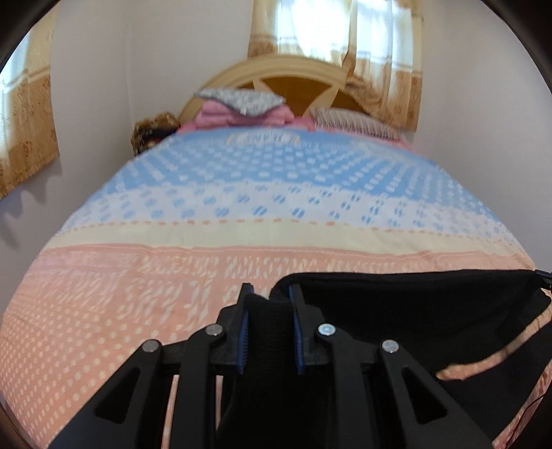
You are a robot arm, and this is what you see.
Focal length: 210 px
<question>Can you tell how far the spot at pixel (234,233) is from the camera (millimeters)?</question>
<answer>I'd say 370 mm.</answer>
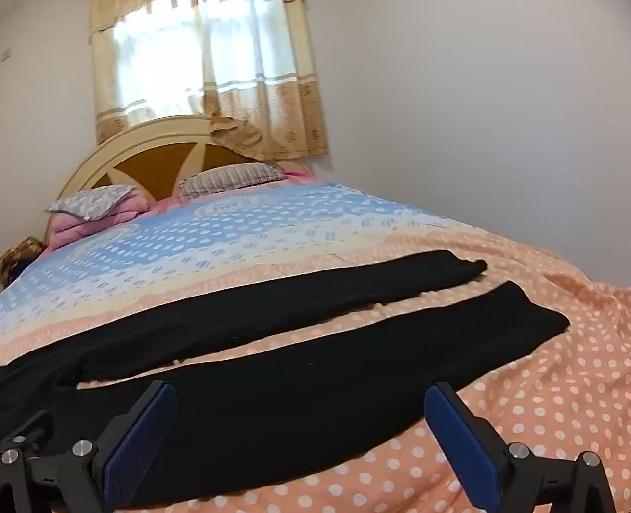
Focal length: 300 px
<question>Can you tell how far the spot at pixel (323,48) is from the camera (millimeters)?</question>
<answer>I'd say 1860 mm.</answer>
